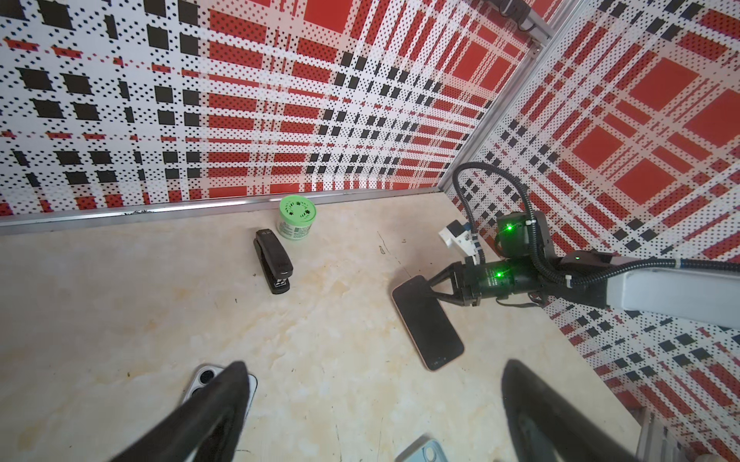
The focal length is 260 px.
How far from the pink-edged phone @ [428, 323] is the stapler @ [272, 260]?
29.5 centimetres
Distance of the stapler @ [272, 260] from the lens?
39.9 centimetres
The point at [393, 242] is further than the pink-edged phone @ [428, 323] by how much?
12.7 centimetres
From this vantage point, how far off is the point at [132, 429]?
26.5 centimetres
